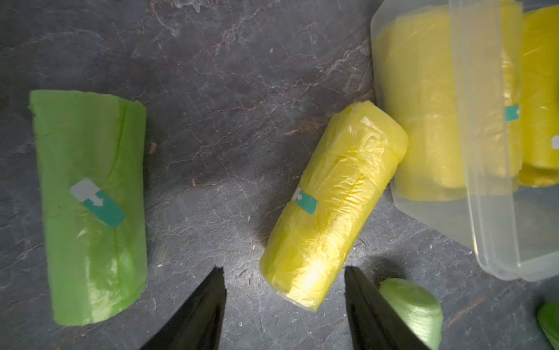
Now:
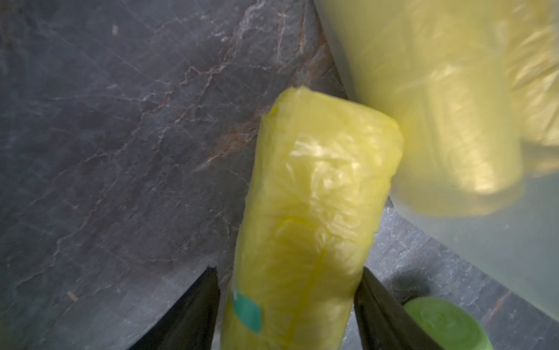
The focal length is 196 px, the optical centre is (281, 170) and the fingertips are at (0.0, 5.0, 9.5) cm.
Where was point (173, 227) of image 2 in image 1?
[260, 162]
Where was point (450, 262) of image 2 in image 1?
[425, 262]
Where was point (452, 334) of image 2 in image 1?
[415, 296]
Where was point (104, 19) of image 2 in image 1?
[268, 44]
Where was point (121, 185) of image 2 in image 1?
[244, 128]
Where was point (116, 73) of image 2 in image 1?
[264, 70]
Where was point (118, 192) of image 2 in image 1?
[240, 131]
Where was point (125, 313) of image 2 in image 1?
[215, 206]
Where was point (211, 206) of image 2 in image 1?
[285, 158]
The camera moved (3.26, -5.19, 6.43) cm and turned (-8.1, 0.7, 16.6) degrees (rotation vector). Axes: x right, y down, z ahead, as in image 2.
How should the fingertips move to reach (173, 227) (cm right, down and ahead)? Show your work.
In image 1: (260, 162)
Lens distortion: small
Without the rotation = (260, 162) rotated by (8.1, -0.7, -16.6) degrees = (252, 141)
Parallax in y = 141 - 227 = -86 px
Pixels from centre = 141 - 170 = -29 px
Depth = (focal length * move down - pixels from centre * move ahead) / parallax = (196 * (-5.19) - (-29) * 6.43) / (-86) = (-1017.24 - (-186.47)) / (-86) = -830.77 / (-86) = 9.7 cm
Right of the camera ~ -5.4 cm
Down from the camera ~ 2.6 cm
From the fingertips = (right, down, depth) - fingertips = (-5.4, 2.6, 9.7) - (0.0, 5.0, 9.5) = (-5.4, -2.4, 0.2) cm
Would the fingertips close on that exact spot? no
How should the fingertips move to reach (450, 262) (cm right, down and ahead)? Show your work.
In image 1: (425, 262)
Lens distortion: small
Without the rotation = (425, 262) rotated by (8.1, -0.7, -16.6) degrees = (431, 188)
Parallax in y = 188 - 262 = -74 px
Pixels from centre = 188 - 170 = 18 px
Depth = (focal length * move down - pixels from centre * move ahead) / parallax = (196 * (-5.19) - 18 * 6.43) / (-74) = (-1017.24 - 115.74) / (-74) = -1132.98 / (-74) = 15.3 cm
Right of the camera ~ 13.2 cm
Down from the camera ~ 6.8 cm
From the fingertips = (right, down, depth) - fingertips = (13.2, 6.8, 15.3) - (0.0, 5.0, 9.5) = (13.2, 1.8, 5.8) cm
Would the fingertips close on that exact spot? no
